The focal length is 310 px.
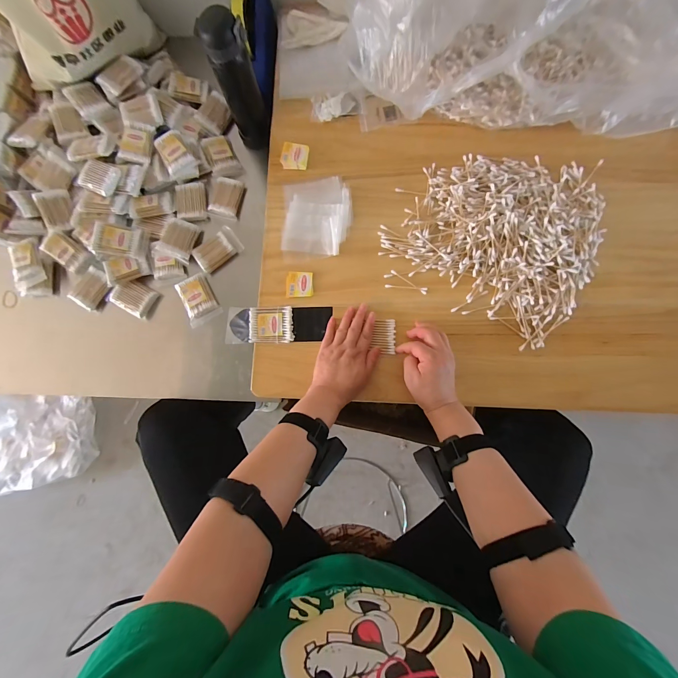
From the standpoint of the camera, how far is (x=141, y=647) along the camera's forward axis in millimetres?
193

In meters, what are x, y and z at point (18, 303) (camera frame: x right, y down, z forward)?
(-0.645, -0.072, 0.623)

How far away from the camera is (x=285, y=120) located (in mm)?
580

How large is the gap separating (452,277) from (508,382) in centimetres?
20.3

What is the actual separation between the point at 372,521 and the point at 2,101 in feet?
4.44

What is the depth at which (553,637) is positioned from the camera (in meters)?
0.25

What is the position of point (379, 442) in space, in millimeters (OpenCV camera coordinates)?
(130, 329, 986)

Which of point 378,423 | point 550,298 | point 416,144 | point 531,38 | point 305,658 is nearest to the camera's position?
point 305,658

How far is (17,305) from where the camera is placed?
2.042ft

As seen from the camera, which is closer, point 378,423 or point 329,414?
point 329,414

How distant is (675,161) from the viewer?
1.786 ft

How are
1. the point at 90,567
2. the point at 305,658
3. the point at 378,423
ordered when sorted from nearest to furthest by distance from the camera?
the point at 305,658
the point at 378,423
the point at 90,567

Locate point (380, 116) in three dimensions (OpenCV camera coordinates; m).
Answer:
(0.077, -0.416, 0.578)

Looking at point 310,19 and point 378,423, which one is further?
point 378,423

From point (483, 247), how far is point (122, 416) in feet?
3.81

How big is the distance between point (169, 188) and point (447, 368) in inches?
25.88

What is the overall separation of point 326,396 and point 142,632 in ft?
0.95

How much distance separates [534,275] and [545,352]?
12.7cm

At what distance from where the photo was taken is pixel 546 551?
0.31 m

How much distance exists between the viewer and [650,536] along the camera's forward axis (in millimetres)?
925

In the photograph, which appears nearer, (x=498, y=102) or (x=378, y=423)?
(x=498, y=102)

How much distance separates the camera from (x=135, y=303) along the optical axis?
2.022 ft

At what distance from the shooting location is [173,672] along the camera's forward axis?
18.7 cm
